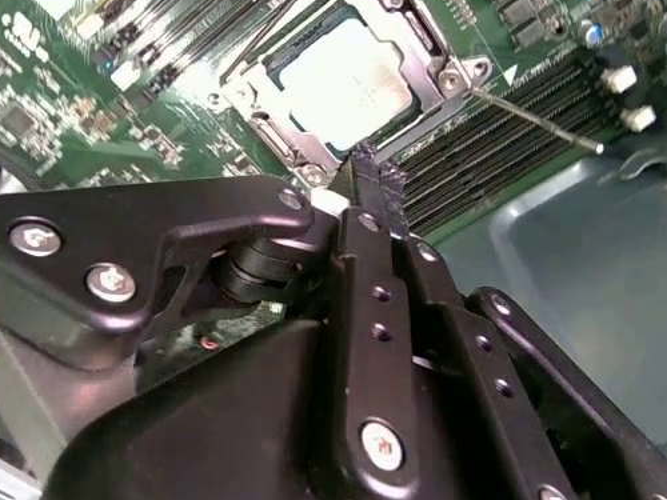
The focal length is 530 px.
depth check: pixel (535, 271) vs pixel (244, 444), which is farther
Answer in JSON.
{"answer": "pixel (535, 271)"}
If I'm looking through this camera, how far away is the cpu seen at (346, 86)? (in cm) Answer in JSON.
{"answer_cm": 20.6}
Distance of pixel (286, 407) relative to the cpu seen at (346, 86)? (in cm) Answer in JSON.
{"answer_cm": 15.9}
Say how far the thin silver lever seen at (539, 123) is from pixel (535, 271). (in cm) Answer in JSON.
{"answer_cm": 6.2}
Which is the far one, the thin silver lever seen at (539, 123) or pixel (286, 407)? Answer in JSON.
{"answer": "thin silver lever seen at (539, 123)"}
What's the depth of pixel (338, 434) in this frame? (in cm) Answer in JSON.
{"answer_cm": 6.3}
